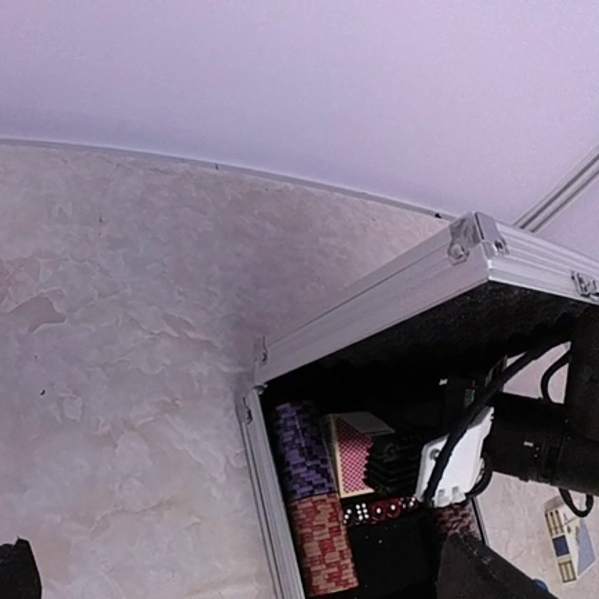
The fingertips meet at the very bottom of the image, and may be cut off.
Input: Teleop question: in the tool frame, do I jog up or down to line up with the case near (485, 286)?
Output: Up
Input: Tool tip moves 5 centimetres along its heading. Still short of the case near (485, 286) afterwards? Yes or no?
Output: Yes
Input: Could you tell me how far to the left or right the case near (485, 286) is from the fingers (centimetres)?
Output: Right 10.6 centimetres
